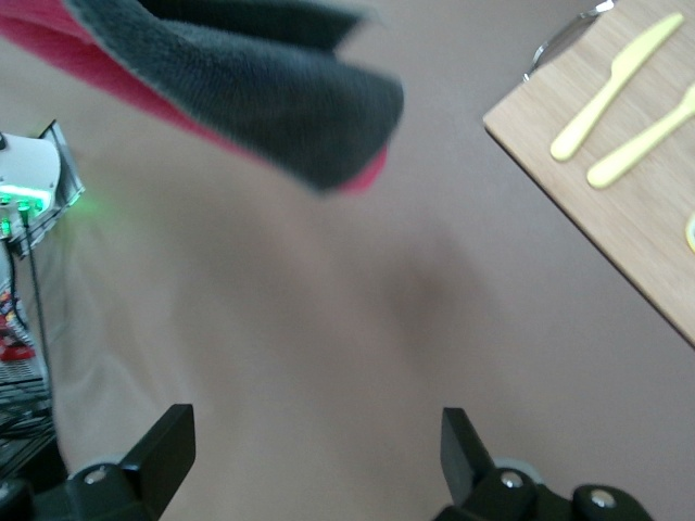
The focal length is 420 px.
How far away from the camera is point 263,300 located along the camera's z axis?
592mm

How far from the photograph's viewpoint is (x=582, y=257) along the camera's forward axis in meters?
0.436

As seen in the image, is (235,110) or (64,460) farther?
(64,460)

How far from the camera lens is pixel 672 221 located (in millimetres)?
396

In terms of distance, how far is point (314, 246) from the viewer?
567mm

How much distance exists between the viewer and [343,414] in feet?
1.731

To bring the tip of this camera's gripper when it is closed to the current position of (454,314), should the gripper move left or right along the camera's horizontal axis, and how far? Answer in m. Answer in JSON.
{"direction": "right", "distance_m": 0.131}

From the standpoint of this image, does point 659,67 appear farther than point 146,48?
Yes

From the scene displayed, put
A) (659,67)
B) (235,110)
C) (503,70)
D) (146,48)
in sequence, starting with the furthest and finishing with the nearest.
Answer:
(503,70) → (659,67) → (235,110) → (146,48)

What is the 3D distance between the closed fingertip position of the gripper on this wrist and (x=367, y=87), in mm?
169

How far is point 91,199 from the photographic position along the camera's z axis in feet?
2.515

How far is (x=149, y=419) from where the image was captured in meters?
0.660

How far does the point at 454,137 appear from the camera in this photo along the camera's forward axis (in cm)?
50.2

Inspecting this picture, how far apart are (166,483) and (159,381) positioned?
597 millimetres

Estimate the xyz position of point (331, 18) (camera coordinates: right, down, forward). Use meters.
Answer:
(-0.009, -0.124, 0.213)

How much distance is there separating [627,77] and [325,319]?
42.7cm

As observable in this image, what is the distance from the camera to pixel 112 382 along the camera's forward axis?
0.701 m

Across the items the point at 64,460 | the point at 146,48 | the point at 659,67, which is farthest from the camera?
the point at 64,460

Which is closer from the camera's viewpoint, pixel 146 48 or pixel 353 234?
pixel 146 48

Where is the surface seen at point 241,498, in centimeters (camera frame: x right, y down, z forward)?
(-15.0, 32.7, 57.6)

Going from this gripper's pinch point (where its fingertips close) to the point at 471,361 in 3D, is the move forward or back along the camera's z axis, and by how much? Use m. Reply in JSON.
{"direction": "forward", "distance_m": 0.307}

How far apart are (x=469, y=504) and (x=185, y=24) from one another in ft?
0.665

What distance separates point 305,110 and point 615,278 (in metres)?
0.373

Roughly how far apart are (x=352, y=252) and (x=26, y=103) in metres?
0.832

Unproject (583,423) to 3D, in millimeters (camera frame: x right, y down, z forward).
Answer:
(236, 164, 421)

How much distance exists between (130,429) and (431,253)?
0.559 metres

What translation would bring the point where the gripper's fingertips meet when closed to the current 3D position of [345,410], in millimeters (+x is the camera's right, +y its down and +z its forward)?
(5, 127, 363)
